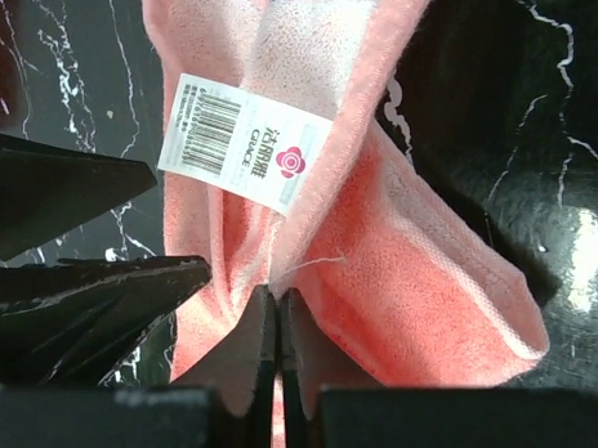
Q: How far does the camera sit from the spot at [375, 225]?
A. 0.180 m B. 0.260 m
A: A. 0.180 m
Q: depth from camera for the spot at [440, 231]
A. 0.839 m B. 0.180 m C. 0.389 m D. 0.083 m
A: B. 0.180 m
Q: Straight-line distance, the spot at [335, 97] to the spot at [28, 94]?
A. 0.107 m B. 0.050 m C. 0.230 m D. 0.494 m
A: C. 0.230 m
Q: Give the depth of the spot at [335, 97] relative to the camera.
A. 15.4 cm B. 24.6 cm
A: A. 15.4 cm
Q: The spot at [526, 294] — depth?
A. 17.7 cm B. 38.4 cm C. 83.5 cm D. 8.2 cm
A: A. 17.7 cm
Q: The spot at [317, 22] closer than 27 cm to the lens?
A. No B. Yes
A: B. Yes
